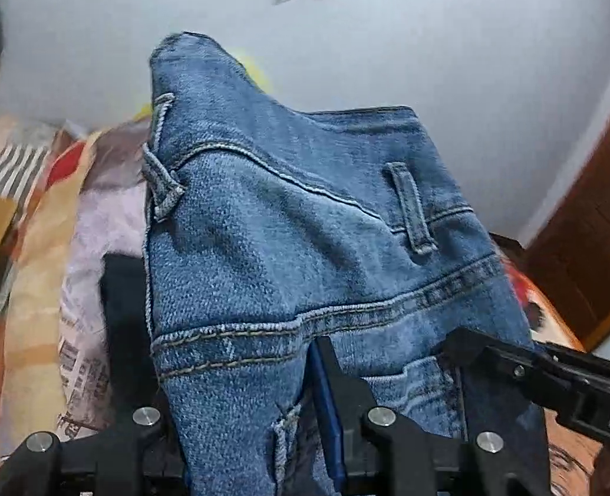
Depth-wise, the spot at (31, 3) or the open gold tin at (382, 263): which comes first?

not in view

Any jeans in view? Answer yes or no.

yes

